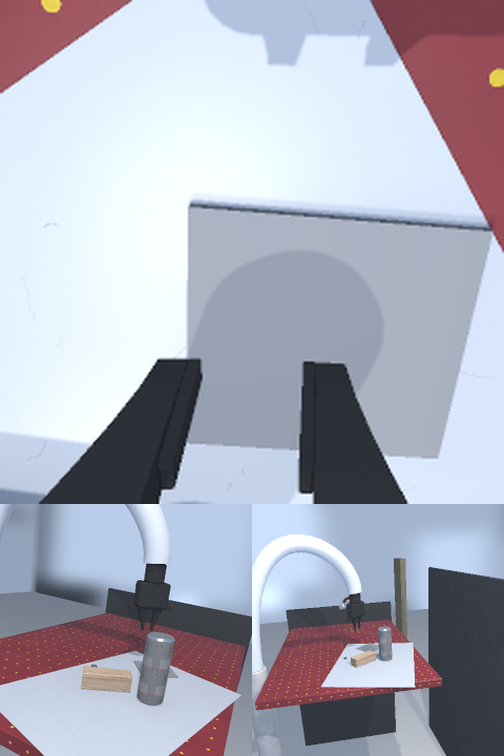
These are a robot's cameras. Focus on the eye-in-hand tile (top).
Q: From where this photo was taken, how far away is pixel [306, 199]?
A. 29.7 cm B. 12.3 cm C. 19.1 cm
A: C. 19.1 cm
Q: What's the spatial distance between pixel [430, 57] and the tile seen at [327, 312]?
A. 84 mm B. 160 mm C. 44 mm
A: A. 84 mm
